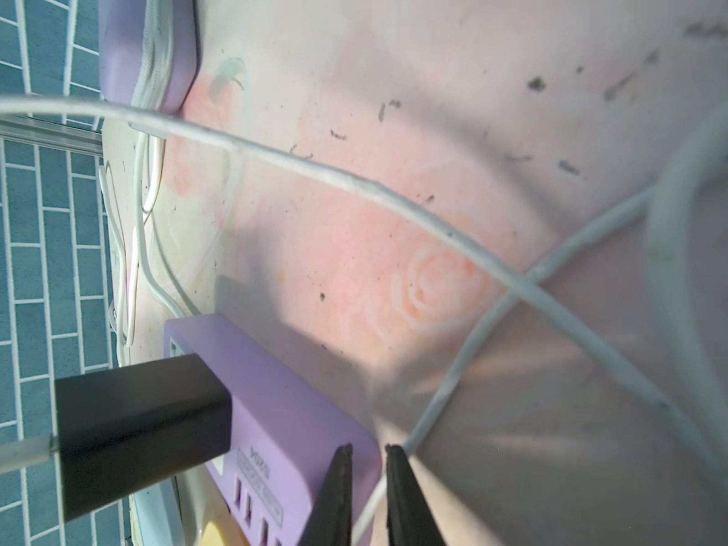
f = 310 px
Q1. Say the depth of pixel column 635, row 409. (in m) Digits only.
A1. 0.06

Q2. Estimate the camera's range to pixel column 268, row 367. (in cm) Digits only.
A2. 14

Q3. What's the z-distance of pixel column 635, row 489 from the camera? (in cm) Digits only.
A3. 6

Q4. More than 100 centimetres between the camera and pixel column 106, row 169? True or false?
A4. False

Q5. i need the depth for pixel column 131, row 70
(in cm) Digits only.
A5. 20

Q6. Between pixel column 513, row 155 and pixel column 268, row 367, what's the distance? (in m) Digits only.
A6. 0.13

